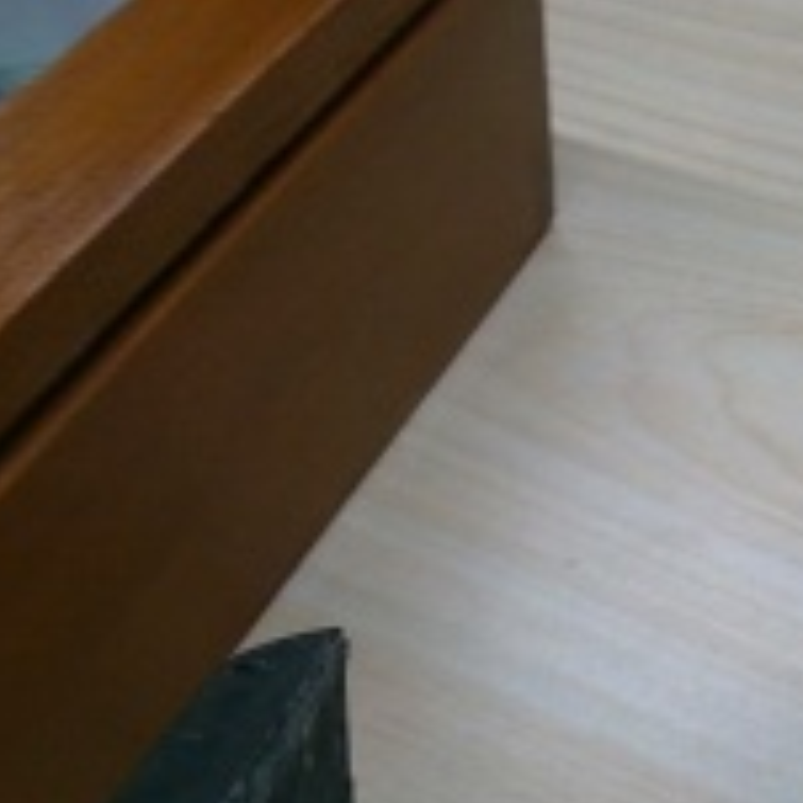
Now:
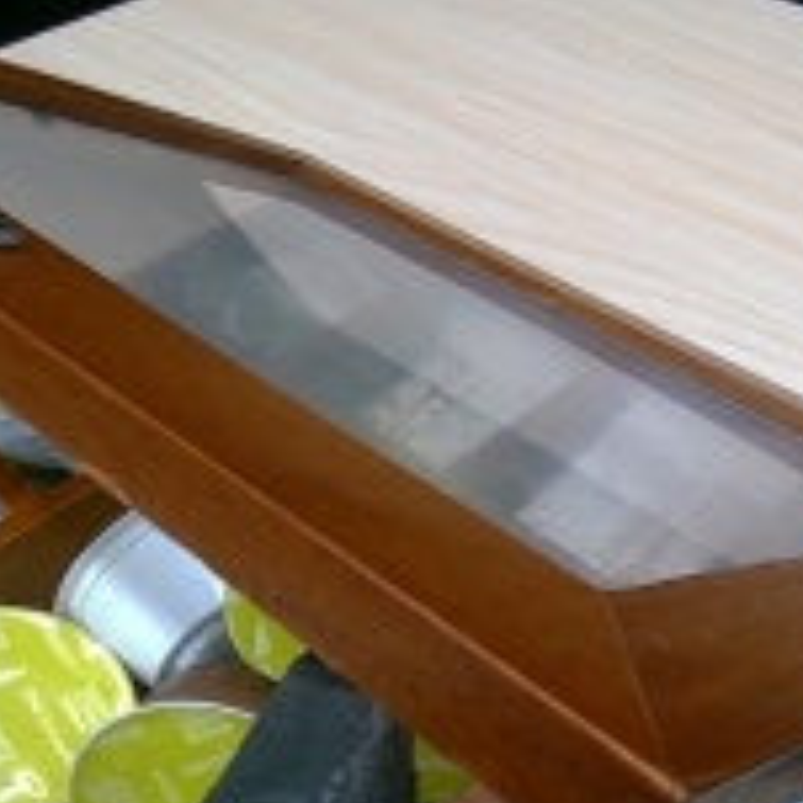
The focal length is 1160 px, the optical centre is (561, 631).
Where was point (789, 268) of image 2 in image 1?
out of view
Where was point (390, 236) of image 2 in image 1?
out of view
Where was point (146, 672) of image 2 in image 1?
out of view
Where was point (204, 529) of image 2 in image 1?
moved
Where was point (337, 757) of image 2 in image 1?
on the gripper
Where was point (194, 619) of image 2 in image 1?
out of view
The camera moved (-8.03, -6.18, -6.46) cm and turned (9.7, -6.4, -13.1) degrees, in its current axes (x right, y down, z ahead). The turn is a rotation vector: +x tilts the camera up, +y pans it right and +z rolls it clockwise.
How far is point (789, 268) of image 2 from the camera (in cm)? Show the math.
In image 1: out of view, so can't triangulate
Depth by eye ≈ 40.5 cm
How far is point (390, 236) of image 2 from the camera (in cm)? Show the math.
In image 1: out of view, so can't triangulate
Depth by eye ≈ 31.2 cm
